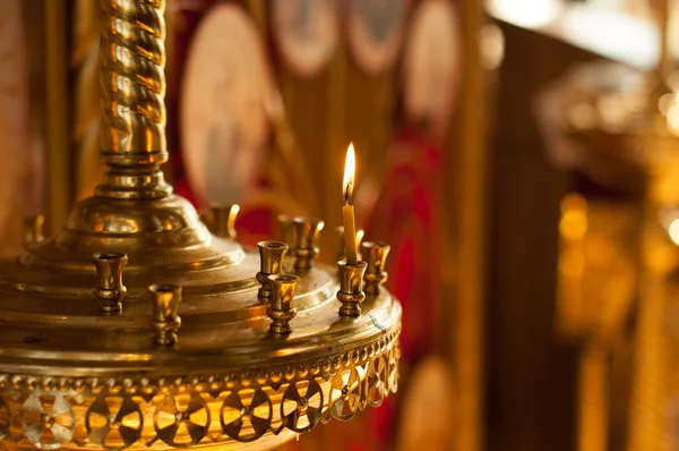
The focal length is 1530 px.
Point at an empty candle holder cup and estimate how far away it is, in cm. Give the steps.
Pixel: (282, 303)
Opposite edges: (280, 333), (284, 274)
Span in pixels = √((284 − 280)² + (333 − 274)²) = 59 px
Actual span ≈ 2.8 cm
Distance = focal length × actual span / span in pixels = 1530 × 2.8 / 59 = 72.6 cm
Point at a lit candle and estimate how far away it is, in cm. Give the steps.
Pixel: (350, 209)
Opposite edges: (349, 145), (351, 264)
Span in pixels = √((351 − 349)² + (264 − 145)²) = 119 px
Actual span ≈ 5.9 cm
Distance = focal length × actual span / span in pixels = 1530 × 5.9 / 119 = 75.9 cm
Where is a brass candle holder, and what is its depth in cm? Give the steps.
Pixel: (110, 280)
Opposite edges: (109, 253), (111, 312)
Span in pixels = √((111 − 109)² + (312 − 253)²) = 59 px
Actual span ≈ 2.7 cm
Distance = focal length × actual span / span in pixels = 1530 × 2.7 / 59 = 70.0 cm
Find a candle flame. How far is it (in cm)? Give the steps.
Pixel: (349, 172)
Opposite edges: (346, 203), (352, 143)
Span in pixels = √((352 − 346)² + (203 − 143)²) = 60 px
Actual span ≈ 3.1 cm
Distance = focal length × actual span / span in pixels = 1530 × 3.1 / 60 = 79.0 cm
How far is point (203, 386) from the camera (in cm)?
68.3
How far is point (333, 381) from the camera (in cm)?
72.6
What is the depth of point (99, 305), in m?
0.722
